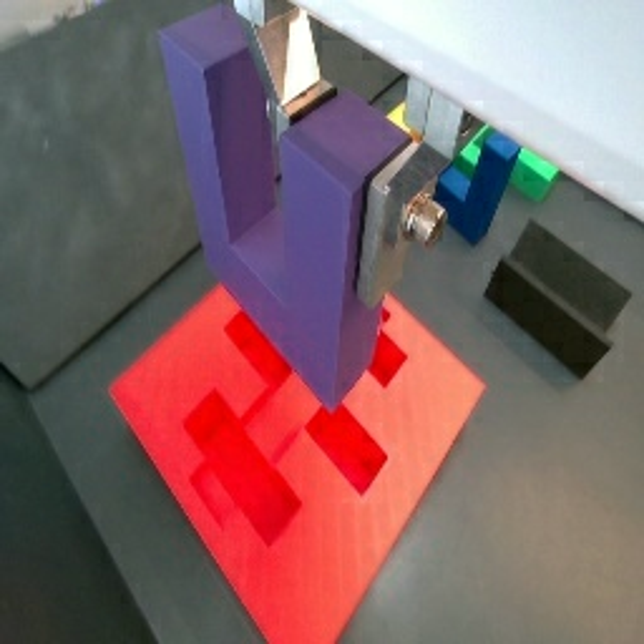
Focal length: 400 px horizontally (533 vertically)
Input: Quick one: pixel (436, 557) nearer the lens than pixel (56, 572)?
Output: No.
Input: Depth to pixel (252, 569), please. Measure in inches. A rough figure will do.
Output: 11
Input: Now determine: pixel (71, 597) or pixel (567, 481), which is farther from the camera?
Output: pixel (567, 481)
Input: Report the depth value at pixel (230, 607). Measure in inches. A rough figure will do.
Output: 12
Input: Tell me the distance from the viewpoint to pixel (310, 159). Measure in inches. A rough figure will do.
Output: 5
